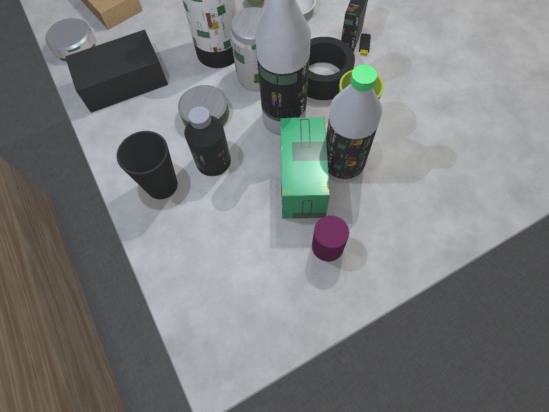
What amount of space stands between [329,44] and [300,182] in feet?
1.014

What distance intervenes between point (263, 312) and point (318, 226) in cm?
14.5

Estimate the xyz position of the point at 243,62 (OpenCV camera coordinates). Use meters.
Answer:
(-0.053, -0.243, 0.689)

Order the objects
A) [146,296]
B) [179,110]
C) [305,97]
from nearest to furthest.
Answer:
[146,296] → [305,97] → [179,110]

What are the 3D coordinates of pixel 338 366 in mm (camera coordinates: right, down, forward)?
(196, 490, 1246)

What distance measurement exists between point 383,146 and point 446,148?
0.104m

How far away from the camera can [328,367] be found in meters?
1.246

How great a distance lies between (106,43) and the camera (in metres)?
0.731

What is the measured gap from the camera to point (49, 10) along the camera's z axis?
85.9 cm

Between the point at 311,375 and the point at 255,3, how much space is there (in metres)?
1.022

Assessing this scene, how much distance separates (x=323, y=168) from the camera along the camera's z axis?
58.6 centimetres

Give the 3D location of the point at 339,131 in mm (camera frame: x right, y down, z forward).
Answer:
(87, -100, 549)

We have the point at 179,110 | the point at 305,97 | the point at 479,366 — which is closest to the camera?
the point at 305,97

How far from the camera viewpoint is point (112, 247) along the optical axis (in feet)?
4.698

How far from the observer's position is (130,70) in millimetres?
702

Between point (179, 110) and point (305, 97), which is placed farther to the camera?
point (179, 110)

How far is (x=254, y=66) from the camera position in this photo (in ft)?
2.265

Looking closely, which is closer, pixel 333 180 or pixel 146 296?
pixel 146 296

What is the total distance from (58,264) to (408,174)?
3.640 feet

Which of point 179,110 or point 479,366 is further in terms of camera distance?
point 479,366

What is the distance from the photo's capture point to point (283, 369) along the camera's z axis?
548mm

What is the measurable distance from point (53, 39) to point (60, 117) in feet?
3.343

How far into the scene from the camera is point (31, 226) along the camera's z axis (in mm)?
1217
